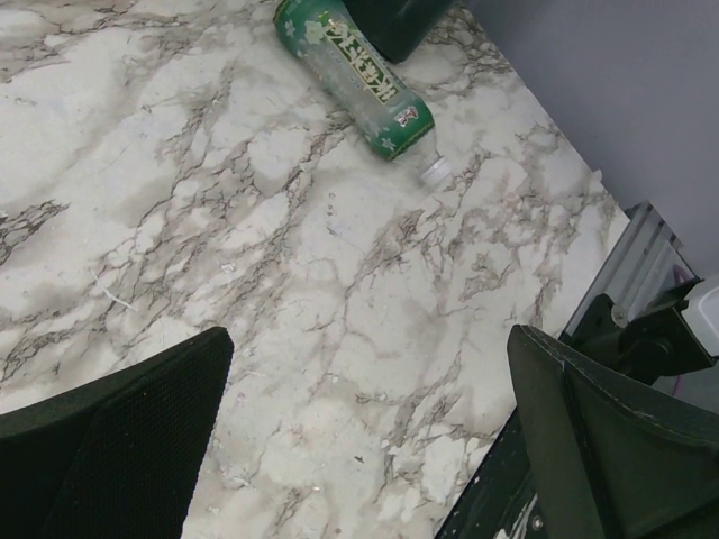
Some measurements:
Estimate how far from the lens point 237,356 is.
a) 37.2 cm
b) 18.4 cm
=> a
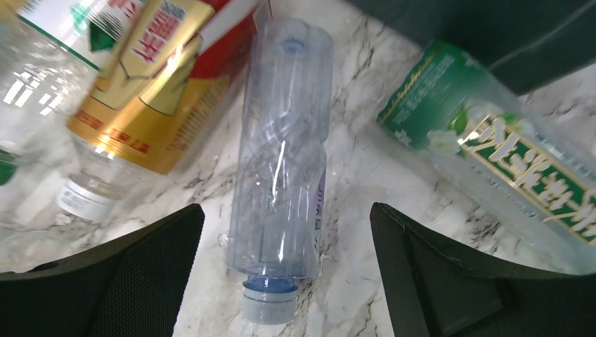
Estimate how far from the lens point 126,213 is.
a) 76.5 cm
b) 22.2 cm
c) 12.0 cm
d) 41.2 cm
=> b
